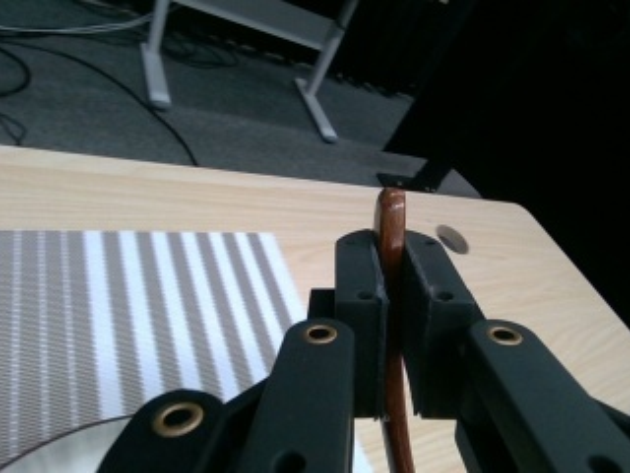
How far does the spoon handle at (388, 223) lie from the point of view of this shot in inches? about 3.8 inches
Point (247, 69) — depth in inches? about 82.8 inches
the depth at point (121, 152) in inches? about 53.7 inches
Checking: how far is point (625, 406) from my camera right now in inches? about 17.3 inches
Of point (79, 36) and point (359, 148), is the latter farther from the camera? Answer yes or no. yes
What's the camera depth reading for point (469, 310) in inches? about 3.0 inches
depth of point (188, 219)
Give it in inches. about 14.5 inches
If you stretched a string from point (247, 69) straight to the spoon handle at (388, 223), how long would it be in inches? about 86.2 inches
